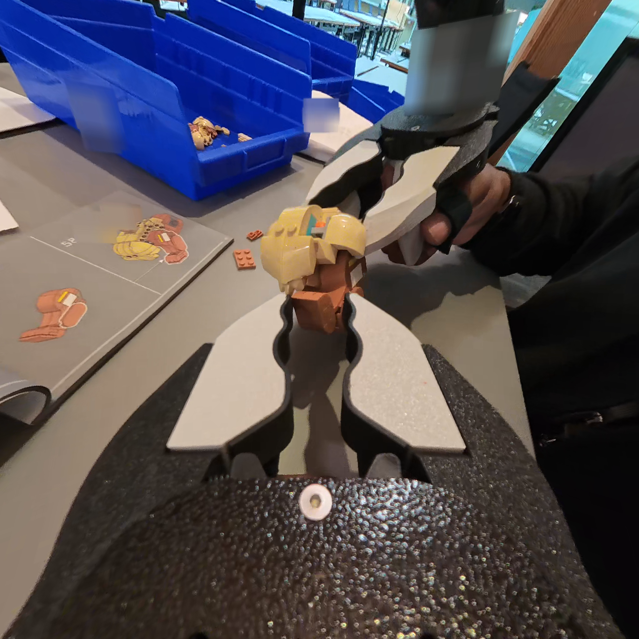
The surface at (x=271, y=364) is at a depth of 8.4 cm.
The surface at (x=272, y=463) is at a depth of 15.6 cm.
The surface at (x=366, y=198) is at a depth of 21.4 cm.
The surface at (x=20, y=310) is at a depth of 17.2 cm.
